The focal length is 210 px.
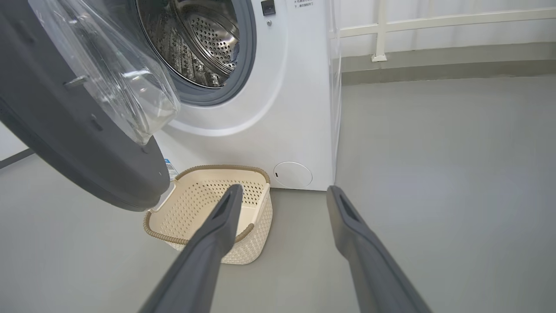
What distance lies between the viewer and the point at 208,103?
508 mm

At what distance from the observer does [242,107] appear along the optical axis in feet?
1.60

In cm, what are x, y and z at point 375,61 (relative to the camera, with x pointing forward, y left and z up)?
(103.6, -48.4, 46.3)

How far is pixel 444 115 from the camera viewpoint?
2.566ft

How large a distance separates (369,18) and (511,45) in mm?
707

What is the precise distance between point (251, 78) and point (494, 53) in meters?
1.23

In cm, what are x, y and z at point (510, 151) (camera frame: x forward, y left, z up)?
(58.5, -67.6, 1.4)

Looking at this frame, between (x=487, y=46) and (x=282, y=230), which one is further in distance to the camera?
(x=487, y=46)

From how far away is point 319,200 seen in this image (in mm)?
585

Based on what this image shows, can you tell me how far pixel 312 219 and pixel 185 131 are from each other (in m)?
0.40

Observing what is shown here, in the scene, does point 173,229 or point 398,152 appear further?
point 398,152

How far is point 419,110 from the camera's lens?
2.751 ft

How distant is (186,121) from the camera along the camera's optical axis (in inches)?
21.97

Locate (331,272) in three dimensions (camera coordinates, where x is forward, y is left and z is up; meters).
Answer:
(0.437, -0.113, -0.241)

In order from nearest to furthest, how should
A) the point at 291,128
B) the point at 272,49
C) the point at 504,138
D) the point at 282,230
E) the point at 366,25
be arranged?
the point at 272,49, the point at 291,128, the point at 282,230, the point at 504,138, the point at 366,25

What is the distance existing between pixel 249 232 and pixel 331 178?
0.25 metres

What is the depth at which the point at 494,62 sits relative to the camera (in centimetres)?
91.1

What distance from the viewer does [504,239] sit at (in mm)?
413

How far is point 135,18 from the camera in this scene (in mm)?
461

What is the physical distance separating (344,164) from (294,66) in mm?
394

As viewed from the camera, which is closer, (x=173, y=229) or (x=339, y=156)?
(x=173, y=229)

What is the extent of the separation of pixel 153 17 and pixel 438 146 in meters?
0.91

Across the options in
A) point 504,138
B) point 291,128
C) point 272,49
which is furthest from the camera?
point 504,138
